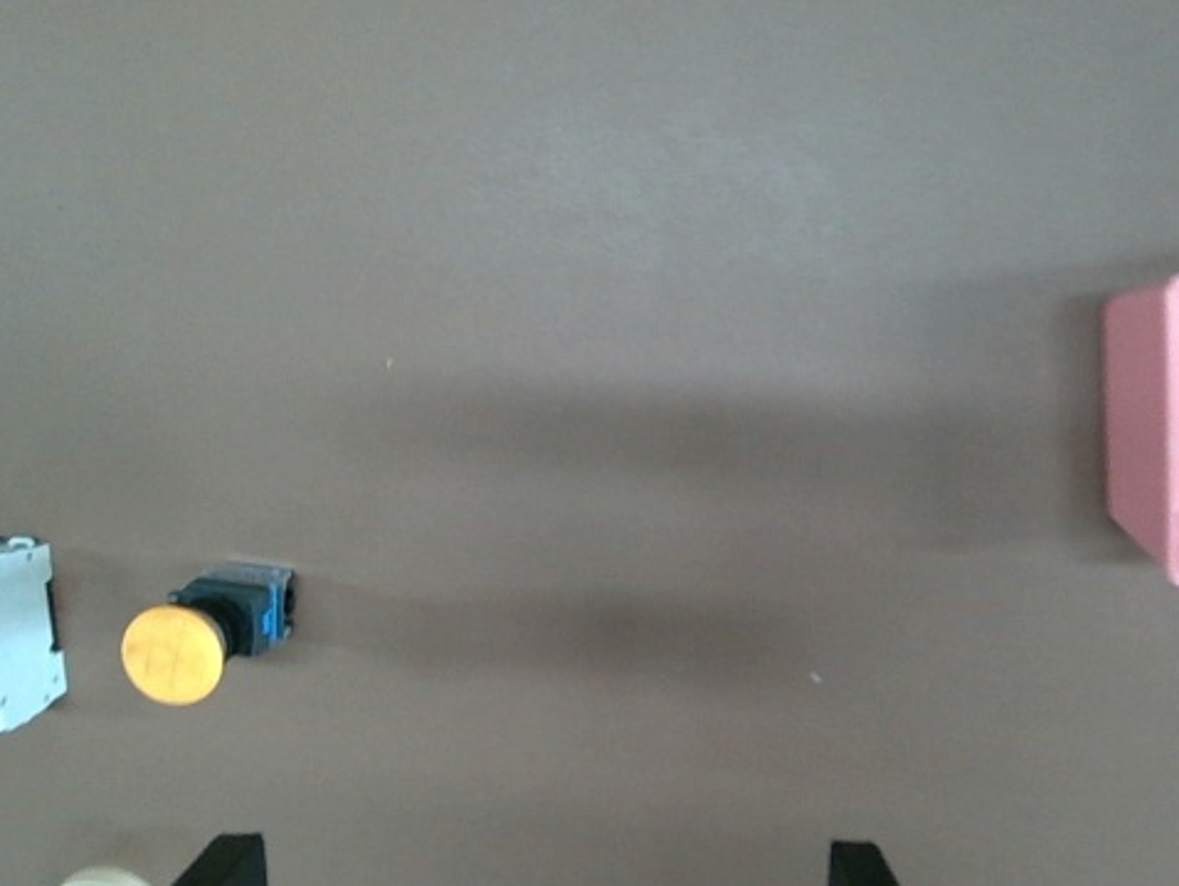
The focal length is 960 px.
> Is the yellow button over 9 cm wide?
No.
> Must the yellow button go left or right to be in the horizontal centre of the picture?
Right.
